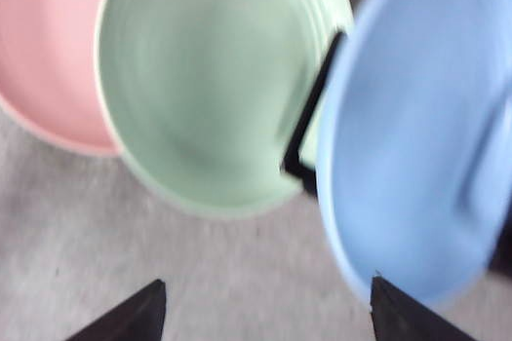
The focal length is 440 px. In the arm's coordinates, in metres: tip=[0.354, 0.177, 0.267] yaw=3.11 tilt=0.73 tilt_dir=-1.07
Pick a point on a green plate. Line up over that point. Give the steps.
Green plate: at (215, 76)
Going straight down, the gripper lands at: (351, 294)
Gap right in the image ≈ -0.099 m
Gap up in the image ≈ 0.149 m
Image right, in the arm's axes = (cos(yaw), sin(yaw)) = (cos(3.11), sin(3.11)) = (-1.000, 0.032)
Image up, in the arm's axes = (-sin(yaw), cos(yaw)) = (-0.032, -1.000)
Move = gap right × image right + gap up × image up = -0.099 × (-1.000, 0.032) + 0.149 × (-0.032, -1.000) = (0.094, -0.152) m
Goal = tip + move = (0.354, 0.177) + (0.094, -0.152) = (0.448, 0.025) m
Length of the move = √(0.094² + (-0.152)²) = 0.179 m
Lined up before the move (within 0.02 m)? 0.179 ≥ 0.02, so no
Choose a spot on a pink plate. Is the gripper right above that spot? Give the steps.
Pink plate: at (29, 48)
Going straight down, the gripper lands at: (351, 294)
Gap right in the image ≈ -0.247 m
Gap up in the image ≈ 0.185 m
Image right, in the arm's axes = (cos(yaw), sin(yaw)) = (cos(3.11), sin(3.11)) = (-1.000, 0.032)
Image up, in the arm's axes = (-sin(yaw), cos(yaw)) = (-0.032, -1.000)
Move = gap right × image right + gap up × image up = -0.247 × (-1.000, 0.032) + 0.185 × (-0.032, -1.000) = (0.241, -0.193) m
Goal = tip + move = (0.354, 0.177) + (0.241, -0.193) = (0.595, -0.016) m
Length of the move = √(0.241² + (-0.193)²) = 0.309 m
Lined up (within 0.02 m)? 0.309 ≥ 0.02, so no
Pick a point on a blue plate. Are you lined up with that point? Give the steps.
Blue plate: at (434, 131)
Going straight down, the gripper lands at: (351, 294)
Gap right in the image ≈ 0.041 m
Gap up in the image ≈ 0.096 m
Image right, in the arm's axes = (cos(yaw), sin(yaw)) = (cos(3.11), sin(3.11)) = (-1.000, 0.032)
Image up, in the arm's axes = (-sin(yaw), cos(yaw)) = (-0.032, -1.000)
Move = gap right × image right + gap up × image up = 0.041 × (-1.000, 0.032) + 0.096 × (-0.032, -1.000) = (-0.044, -0.095) m
Goal = tip + move = (0.354, 0.177) + (-0.044, -0.095) = (0.310, 0.082) m
Length of the move = √((-0.044)² + (-0.095)²) = 0.105 m
Lined up (within 0.02 m)? 0.105 ≥ 0.02, so no
